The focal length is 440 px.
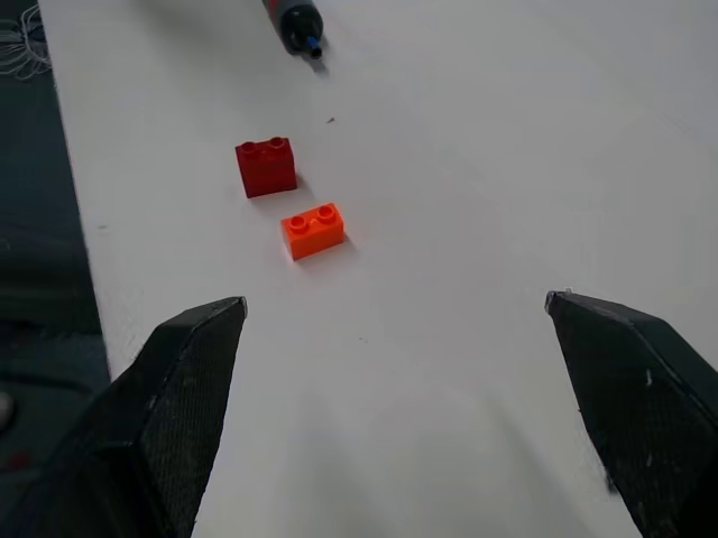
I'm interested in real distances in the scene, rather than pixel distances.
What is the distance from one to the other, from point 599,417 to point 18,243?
488 mm

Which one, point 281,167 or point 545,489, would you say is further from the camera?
point 281,167

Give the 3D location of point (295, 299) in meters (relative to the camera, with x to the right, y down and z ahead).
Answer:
(-0.031, 0.017, 0.233)

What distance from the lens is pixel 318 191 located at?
27.0 cm

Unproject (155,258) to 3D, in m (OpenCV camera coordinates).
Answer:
(-0.109, -0.006, 0.243)

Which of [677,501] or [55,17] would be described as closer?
[677,501]

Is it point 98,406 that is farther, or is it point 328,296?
point 328,296

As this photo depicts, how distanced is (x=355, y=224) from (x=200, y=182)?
9.9cm

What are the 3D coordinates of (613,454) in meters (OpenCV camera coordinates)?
(0.045, 0.032, 0.076)

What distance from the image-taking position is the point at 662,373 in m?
0.065

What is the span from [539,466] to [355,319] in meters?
0.105

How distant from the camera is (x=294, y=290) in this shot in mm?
235

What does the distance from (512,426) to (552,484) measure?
2.6 centimetres

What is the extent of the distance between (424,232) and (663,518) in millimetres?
201

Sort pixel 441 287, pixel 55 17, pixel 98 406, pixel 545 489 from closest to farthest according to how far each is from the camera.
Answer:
pixel 98 406 < pixel 545 489 < pixel 441 287 < pixel 55 17

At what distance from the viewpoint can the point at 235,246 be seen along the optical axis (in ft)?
0.815

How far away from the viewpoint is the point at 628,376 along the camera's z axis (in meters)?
0.072

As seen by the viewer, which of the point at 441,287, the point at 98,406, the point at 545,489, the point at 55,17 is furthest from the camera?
the point at 55,17

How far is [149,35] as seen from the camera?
34.3 centimetres

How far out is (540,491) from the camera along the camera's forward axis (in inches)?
6.89

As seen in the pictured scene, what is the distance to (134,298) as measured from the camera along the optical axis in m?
0.230

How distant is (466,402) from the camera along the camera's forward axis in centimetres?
20.0

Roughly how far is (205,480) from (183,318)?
0.095 feet
